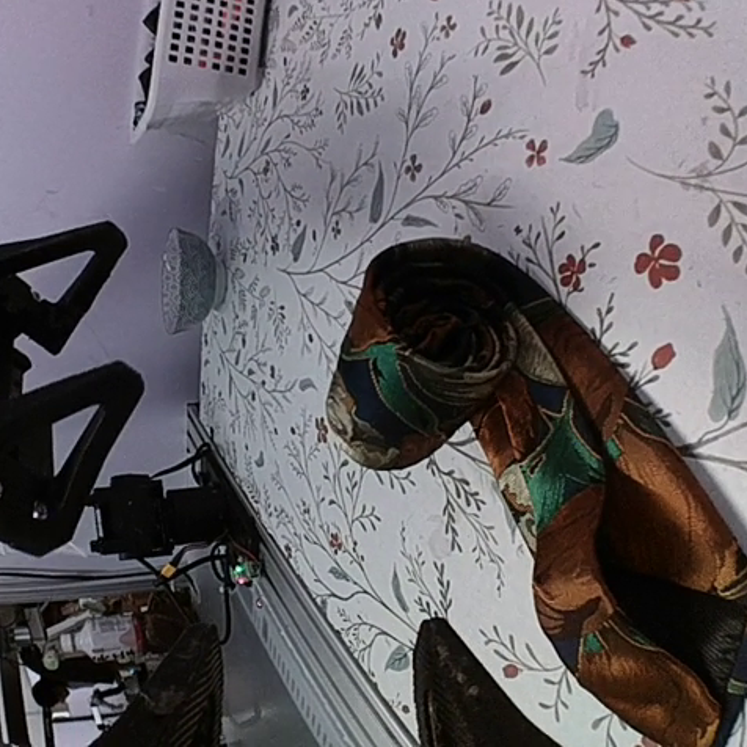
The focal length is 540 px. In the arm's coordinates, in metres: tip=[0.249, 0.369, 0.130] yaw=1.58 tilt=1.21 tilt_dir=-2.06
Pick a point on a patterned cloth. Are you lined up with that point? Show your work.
Patterned cloth: pixel (650, 598)
Spot straight below the gripper: (648, 531)
Gap right in the image ≈ 0.006 m
Gap up in the image ≈ -0.019 m
Image right, in the arm's axes = (cos(yaw), sin(yaw)) = (cos(1.58), sin(1.58)) = (-0.009, 1.000)
Image up, in the arm's axes = (-sin(yaw), cos(yaw)) = (-1.000, -0.009)
Move = gap right · image right + gap up · image up = 0.006 · (-0.009, 1.000) + (-0.019) · (-1.000, -0.009) = (0.019, 0.006) m
Goal = tip + move = (0.249, 0.369) + (0.019, 0.006) = (0.268, 0.375) m
Distance to move = √(0.019² + 0.006²) = 0.01992 m
Lined up (within 0.02 m)? 0.01992 < 0.02, so yes
